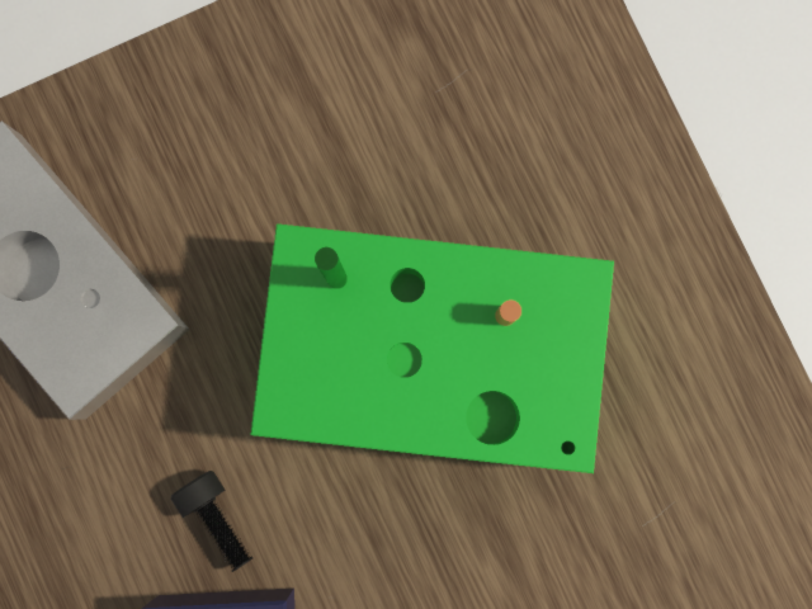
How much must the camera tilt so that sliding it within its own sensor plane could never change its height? 5 degrees
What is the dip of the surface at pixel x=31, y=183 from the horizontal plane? 0 degrees
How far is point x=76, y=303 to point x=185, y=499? 3 inches
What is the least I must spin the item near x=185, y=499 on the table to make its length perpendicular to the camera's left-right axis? 33 degrees
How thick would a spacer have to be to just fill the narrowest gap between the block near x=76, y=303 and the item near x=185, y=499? 2 inches
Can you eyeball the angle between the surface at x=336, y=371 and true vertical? 90 degrees
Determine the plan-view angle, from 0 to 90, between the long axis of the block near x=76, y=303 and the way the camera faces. 41 degrees
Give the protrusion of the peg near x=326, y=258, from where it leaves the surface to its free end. 2 inches
